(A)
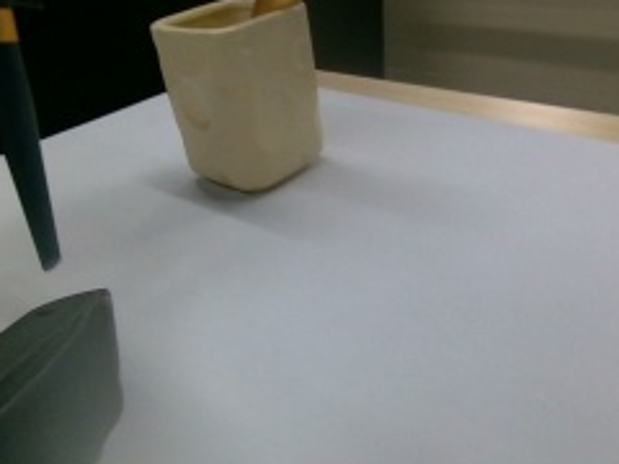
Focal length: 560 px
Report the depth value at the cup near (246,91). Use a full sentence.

The cup near (246,91) appears at a camera distance of 34.0 cm.

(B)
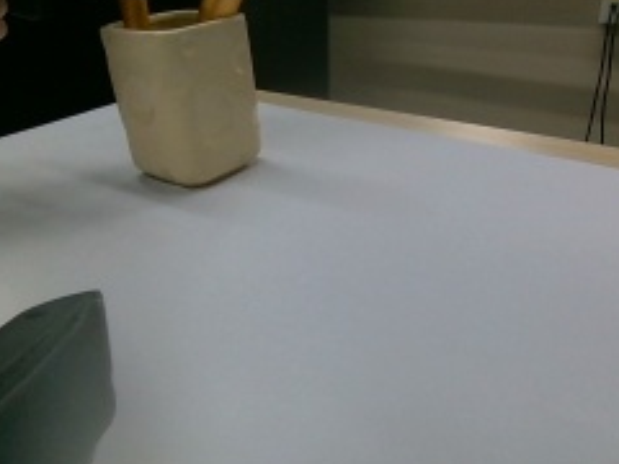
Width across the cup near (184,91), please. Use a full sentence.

To fit around the cup near (184,91), the fingers should spread 9.7 cm.

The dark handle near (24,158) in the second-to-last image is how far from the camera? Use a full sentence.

In camera coordinates, the dark handle near (24,158) in the second-to-last image has a depth of 22.7 cm.

